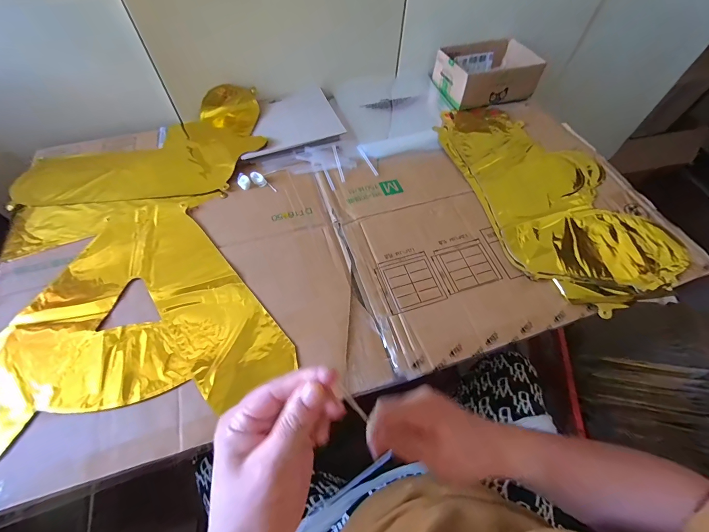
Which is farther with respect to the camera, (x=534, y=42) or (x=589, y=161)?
(x=534, y=42)

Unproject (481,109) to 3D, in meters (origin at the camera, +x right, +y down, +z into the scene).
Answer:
(0.264, -0.323, 0.663)

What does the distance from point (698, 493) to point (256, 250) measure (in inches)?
20.49

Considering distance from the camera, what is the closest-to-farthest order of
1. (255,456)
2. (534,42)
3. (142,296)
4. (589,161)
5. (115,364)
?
(255,456)
(115,364)
(142,296)
(589,161)
(534,42)

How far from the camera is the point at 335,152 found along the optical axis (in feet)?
1.885

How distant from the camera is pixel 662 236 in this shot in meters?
0.506

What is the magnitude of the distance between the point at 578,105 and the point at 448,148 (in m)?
0.792

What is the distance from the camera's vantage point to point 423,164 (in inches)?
22.55

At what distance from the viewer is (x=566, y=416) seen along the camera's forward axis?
630 millimetres

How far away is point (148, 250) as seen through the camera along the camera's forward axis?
464 millimetres

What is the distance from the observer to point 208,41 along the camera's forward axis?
63.2 centimetres

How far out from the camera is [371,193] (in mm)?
536

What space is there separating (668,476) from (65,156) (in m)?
0.943

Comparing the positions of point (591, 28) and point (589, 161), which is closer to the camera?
point (589, 161)

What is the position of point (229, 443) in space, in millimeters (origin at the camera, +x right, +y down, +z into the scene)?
(-78, 111, 200)

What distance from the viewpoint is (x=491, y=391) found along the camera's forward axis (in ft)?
1.956

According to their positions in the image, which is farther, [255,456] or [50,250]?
[50,250]

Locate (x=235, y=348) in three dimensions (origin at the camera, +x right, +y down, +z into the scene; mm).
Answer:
(-147, 101, 397)

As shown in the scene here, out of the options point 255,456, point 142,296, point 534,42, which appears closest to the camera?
point 255,456

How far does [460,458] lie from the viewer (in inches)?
10.19

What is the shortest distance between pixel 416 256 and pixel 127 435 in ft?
1.342

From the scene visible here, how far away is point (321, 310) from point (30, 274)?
413mm

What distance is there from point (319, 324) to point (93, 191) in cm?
45.1
